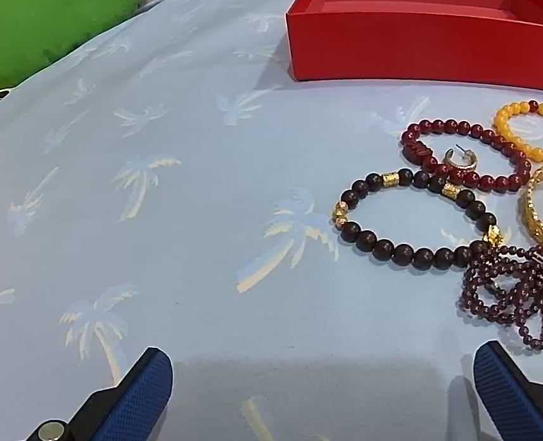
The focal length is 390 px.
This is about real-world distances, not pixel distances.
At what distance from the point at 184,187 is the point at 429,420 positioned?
156 mm

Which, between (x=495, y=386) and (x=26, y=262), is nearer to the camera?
(x=495, y=386)

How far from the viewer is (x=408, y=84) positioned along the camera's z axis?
0.24 metres

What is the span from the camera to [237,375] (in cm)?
12.6

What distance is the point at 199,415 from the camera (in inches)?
4.61

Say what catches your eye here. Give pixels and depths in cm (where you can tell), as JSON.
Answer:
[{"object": "empty red box", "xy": [453, 43], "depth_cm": 21.2}, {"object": "purple bead strand", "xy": [529, 287]}, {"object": "dark red bead bracelet", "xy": [466, 157]}, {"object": "dark brown bead bracelet", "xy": [415, 220]}, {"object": "light blue palm-print cloth", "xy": [130, 268], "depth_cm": 16.7}, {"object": "green pillow", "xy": [41, 8], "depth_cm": 42.7}]

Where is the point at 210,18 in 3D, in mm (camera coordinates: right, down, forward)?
(-78, -239, 416)

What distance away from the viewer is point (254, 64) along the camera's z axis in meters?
0.29

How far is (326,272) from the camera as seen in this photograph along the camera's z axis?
14.9cm

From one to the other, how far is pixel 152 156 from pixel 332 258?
0.13 m

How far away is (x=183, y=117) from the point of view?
9.93 inches

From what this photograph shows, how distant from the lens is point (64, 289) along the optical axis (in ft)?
0.54

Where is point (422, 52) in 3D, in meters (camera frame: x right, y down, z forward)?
(0.095, -0.110, 0.223)

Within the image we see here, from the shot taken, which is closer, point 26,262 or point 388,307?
point 388,307

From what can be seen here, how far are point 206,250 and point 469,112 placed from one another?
0.17 m

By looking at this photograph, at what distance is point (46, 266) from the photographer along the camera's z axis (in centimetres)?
17.8

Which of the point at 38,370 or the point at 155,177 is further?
the point at 155,177

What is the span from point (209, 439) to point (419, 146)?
0.532 ft
